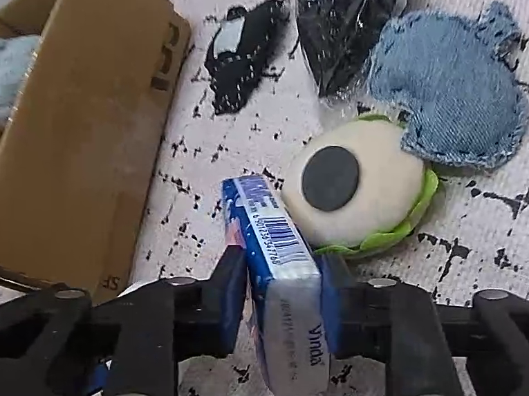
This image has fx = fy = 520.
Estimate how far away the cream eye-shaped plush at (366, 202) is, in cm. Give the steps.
Physical size ≈ 4.9 cm
Opposite edges: (319, 136), (395, 242)
Size in pixels = √((395 - 319)² + (242 - 136)²) = 130 px
Distance from the camera = focal length × physical size / size in pixels = 520 × 4.9 / 130 = 19.6 cm
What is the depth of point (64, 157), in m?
0.250
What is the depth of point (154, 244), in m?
0.272
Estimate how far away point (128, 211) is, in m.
0.279
